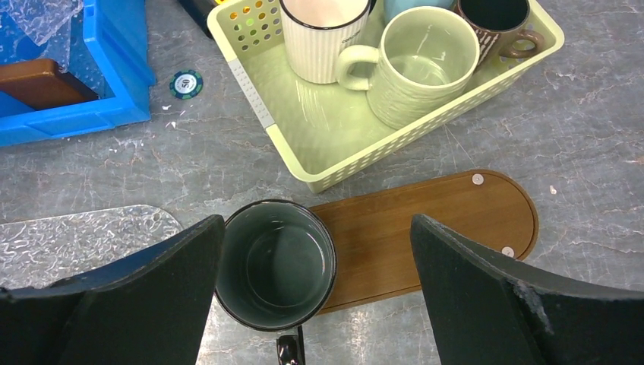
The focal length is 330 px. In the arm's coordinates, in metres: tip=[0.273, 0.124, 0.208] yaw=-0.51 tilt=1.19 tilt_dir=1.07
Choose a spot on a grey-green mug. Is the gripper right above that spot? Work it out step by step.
Grey-green mug: at (278, 266)
Where the gripper would land: (321, 244)
Offset right in the picture ≈ -0.042 m
Offset up in the picture ≈ -0.011 m
Picture right, in the arm's axes = (cos(yaw), sin(yaw)) = (cos(-0.51), sin(-0.51)) = (0.873, -0.488)
Picture up, in the arm's axes = (-sin(yaw), cos(yaw)) = (0.488, 0.873)
Move = offset right × picture right + offset up × picture up = -0.042 × (0.873, -0.488) + (-0.011) × (0.488, 0.873) = (-0.042, 0.011) m
Target = tip + move = (0.273, 0.124) + (-0.042, 0.011) = (0.231, 0.135) m
Distance to move = √((-0.042)² + 0.011²) = 0.043 m
Lined up (within 0.02 m)? 0.043 ≥ 0.02, so no
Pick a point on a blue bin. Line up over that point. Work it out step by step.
Blue bin: at (115, 28)
Where the gripper would land: (321, 244)
Offset right in the picture ≈ -0.204 m
Offset up in the picture ≈ 0.211 m
Picture right, in the arm's axes = (cos(yaw), sin(yaw)) = (cos(-0.51), sin(-0.51)) = (0.873, -0.488)
Picture up, in the arm's axes = (-sin(yaw), cos(yaw)) = (0.488, 0.873)
Move = offset right × picture right + offset up × picture up = -0.204 × (0.873, -0.488) + 0.211 × (0.488, 0.873) = (-0.075, 0.284) m
Target = tip + move = (0.273, 0.124) + (-0.075, 0.284) = (0.198, 0.408) m
Distance to move = √((-0.075)² + 0.284²) = 0.294 m
Lined up to begin with (within 0.02 m)? 0.294 ≥ 0.02, so no
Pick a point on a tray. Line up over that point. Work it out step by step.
Tray: at (484, 208)
Where the gripper would land: (321, 244)
Offset right in the picture ≈ 0.160 m
Offset up in the picture ≈ 0.045 m
Picture right, in the arm's axes = (cos(yaw), sin(yaw)) = (cos(-0.51), sin(-0.51)) = (0.873, -0.488)
Picture up, in the arm's axes = (-sin(yaw), cos(yaw)) = (0.488, 0.873)
Move = offset right × picture right + offset up × picture up = 0.160 × (0.873, -0.488) + 0.045 × (0.488, 0.873) = (0.162, -0.039) m
Target = tip + move = (0.273, 0.124) + (0.162, -0.039) = (0.435, 0.085) m
Distance to move = √(0.162² + (-0.039)²) = 0.167 m
Lined up to begin with (within 0.02 m)? 0.167 ≥ 0.02, so no
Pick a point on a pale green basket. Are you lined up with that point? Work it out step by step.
Pale green basket: at (329, 136)
Where the gripper would land: (321, 244)
Offset right in the picture ≈ 0.007 m
Offset up in the picture ≈ 0.133 m
Picture right, in the arm's axes = (cos(yaw), sin(yaw)) = (cos(-0.51), sin(-0.51)) = (0.873, -0.488)
Picture up, in the arm's axes = (-sin(yaw), cos(yaw)) = (0.488, 0.873)
Move = offset right × picture right + offset up × picture up = 0.007 × (0.873, -0.488) + 0.133 × (0.488, 0.873) = (0.071, 0.113) m
Target = tip + move = (0.273, 0.124) + (0.071, 0.113) = (0.344, 0.237) m
Distance to move = √(0.071² + 0.113²) = 0.133 m
Lined up (within 0.02 m)? 0.133 ≥ 0.02, so no
